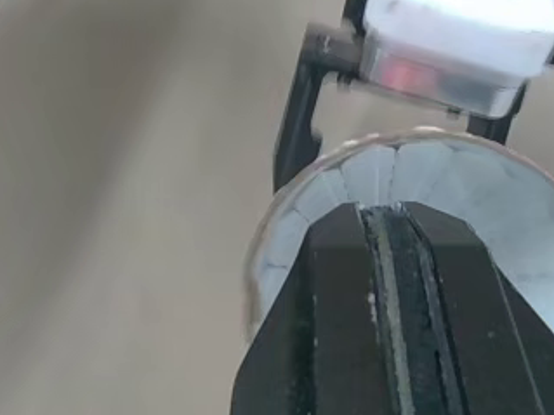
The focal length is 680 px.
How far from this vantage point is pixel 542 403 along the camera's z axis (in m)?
0.060

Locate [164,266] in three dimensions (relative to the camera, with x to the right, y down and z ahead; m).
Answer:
(-0.043, 0.023, 0.271)

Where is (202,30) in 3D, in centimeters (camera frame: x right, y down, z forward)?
(-3.5, -8.3, 31.8)

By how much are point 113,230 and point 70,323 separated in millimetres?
39

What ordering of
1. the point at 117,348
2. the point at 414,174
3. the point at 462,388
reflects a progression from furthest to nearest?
the point at 117,348, the point at 414,174, the point at 462,388

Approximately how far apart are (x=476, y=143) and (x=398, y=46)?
6.1cm

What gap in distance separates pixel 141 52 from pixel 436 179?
227mm

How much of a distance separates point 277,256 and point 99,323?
0.525ft

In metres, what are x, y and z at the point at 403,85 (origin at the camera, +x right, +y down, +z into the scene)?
(0.034, -0.033, 0.178)

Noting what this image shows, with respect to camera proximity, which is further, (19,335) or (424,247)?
(19,335)

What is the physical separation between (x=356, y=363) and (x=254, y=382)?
0.010m

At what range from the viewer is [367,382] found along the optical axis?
0.060m

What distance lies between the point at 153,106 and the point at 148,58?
2.7 cm

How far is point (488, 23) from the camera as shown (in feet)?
0.516

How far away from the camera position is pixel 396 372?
62 mm

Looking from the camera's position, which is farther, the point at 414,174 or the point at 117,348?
the point at 117,348

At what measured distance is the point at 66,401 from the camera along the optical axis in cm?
25.0

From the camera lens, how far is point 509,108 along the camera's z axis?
18.4 cm

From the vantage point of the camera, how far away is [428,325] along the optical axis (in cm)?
6.6

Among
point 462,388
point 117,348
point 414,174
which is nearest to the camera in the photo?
point 462,388

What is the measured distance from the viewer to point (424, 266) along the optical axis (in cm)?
7.3

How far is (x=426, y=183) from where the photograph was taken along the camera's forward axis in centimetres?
11.4

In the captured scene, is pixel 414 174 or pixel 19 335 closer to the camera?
pixel 414 174
